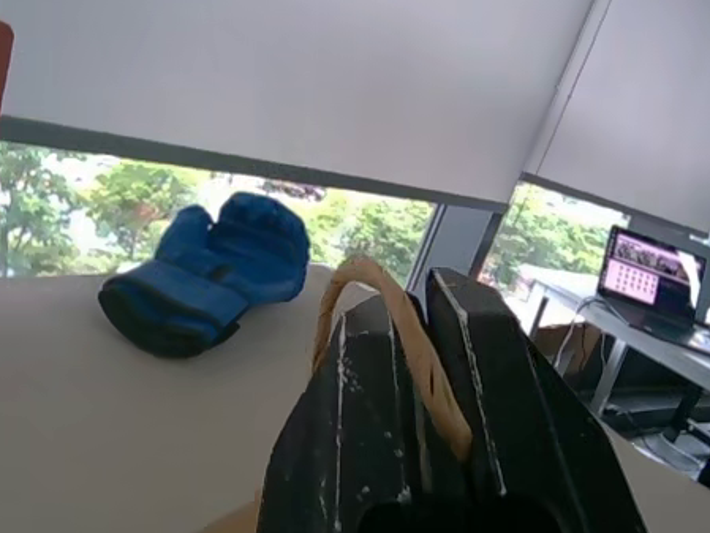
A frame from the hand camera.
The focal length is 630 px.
Relative to the camera, pixel (372, 13) sits at a depth of 93.4 centimetres.
A string stretched from pixel (522, 416) to the desk at (672, 351) would measure 136.1 centimetres.
Of the open laptop at (649, 275) and the desk at (672, 351), the shallower in depth is the desk.
When pixel (522, 416) and pixel (622, 252) are compared by distance to the camera, the closer is pixel (522, 416).
Given pixel (190, 83) and pixel (391, 141), the farther one from the lens is pixel (391, 141).
Comparing how far pixel (391, 181) and pixel (92, 27) are from the camera, the farther is pixel (391, 181).
